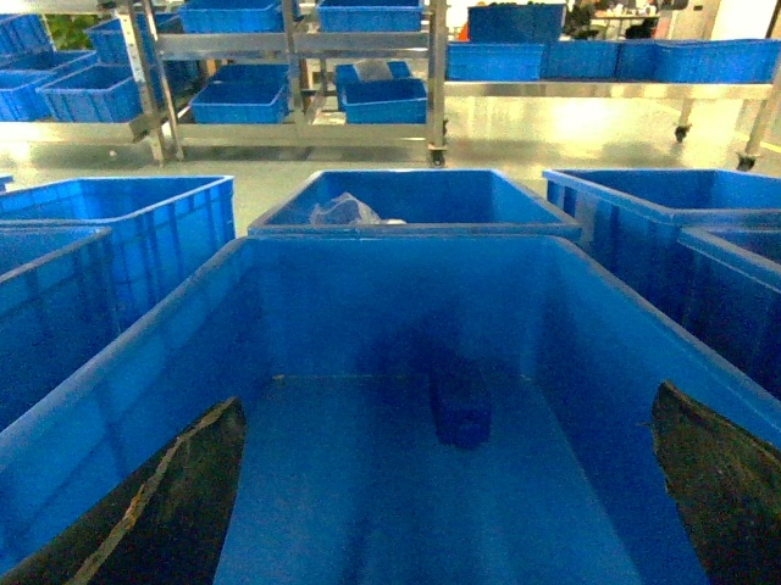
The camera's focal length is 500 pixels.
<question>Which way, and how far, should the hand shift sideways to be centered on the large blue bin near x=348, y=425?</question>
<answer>0.057 m to the left.</answer>
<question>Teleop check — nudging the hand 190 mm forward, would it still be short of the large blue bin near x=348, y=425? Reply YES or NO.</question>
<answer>YES.</answer>
